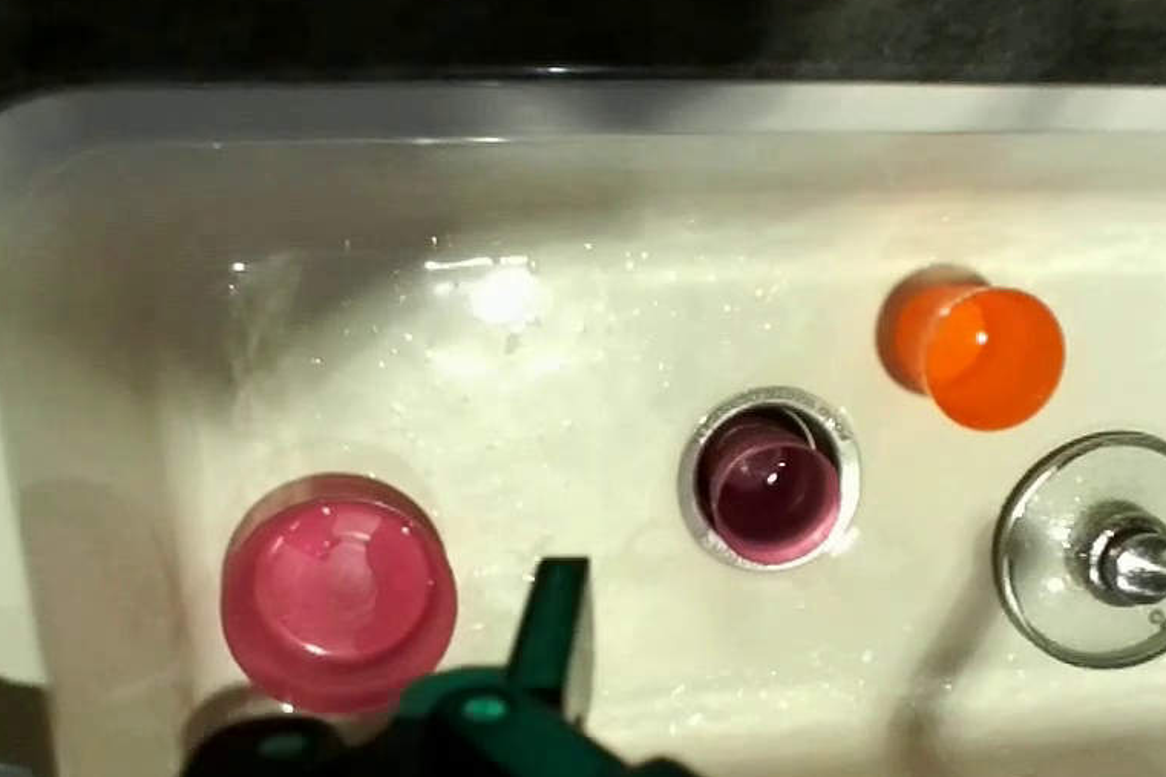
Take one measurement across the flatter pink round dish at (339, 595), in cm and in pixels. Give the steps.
Physical size ≈ 12.4 cm
Opposite edges: (221, 594), (455, 594)
Size in the image = 455 − 221 = 234 px
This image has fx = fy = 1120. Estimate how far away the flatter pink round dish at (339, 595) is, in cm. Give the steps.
Depth = focal length × physical size / size in the image = 1120 × 12.4 / 234 = 59.4 cm
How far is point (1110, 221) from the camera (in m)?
0.655
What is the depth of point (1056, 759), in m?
0.748
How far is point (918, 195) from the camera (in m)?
0.624
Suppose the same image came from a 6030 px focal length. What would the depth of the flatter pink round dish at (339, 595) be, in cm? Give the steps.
Depth = focal length × physical size / size in the image = 6030 × 12.4 / 234 = 319.5 cm
